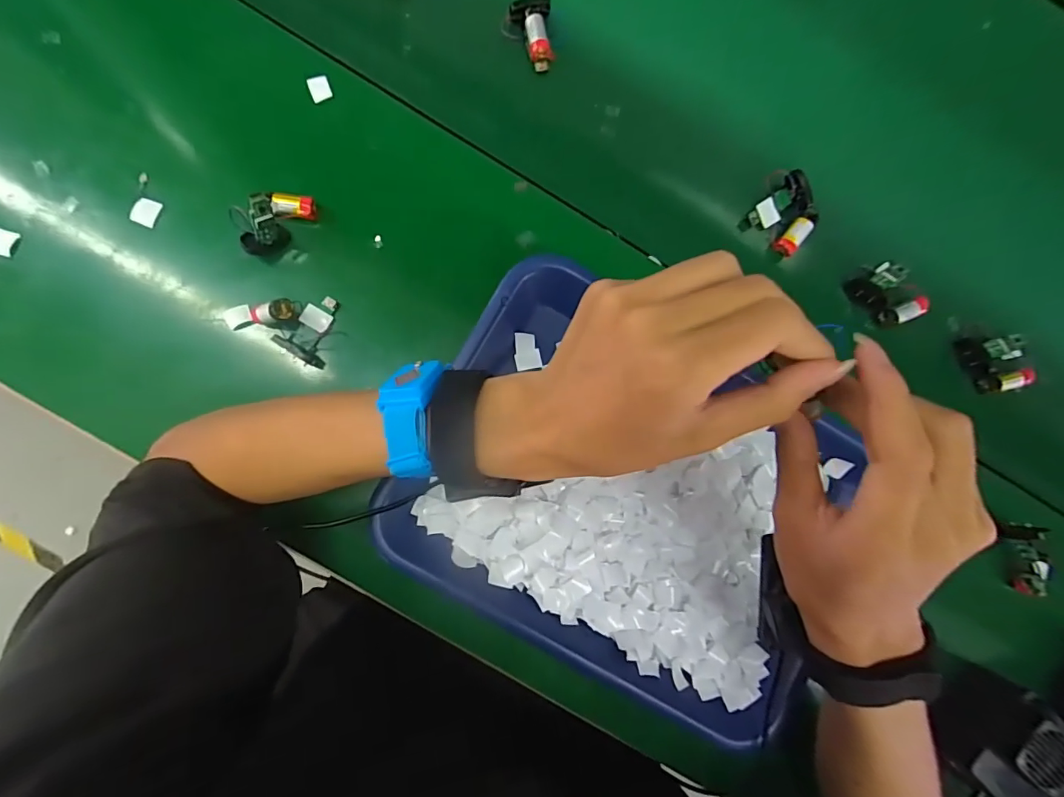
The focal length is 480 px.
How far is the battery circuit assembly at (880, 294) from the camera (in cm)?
39.8
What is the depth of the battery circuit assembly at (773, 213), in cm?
39.4
